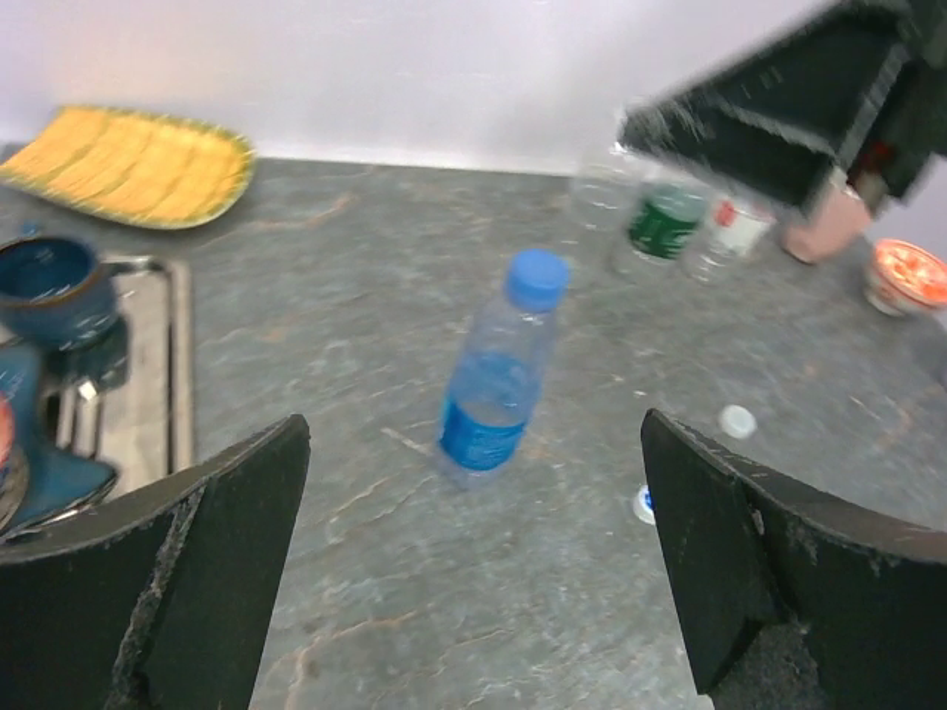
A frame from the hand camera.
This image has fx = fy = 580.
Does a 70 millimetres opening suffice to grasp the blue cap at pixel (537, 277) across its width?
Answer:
yes
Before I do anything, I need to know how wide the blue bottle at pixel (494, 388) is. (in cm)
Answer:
5.5
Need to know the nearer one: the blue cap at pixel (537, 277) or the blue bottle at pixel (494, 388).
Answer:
blue cap
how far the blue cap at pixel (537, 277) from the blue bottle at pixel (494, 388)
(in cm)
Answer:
8.2
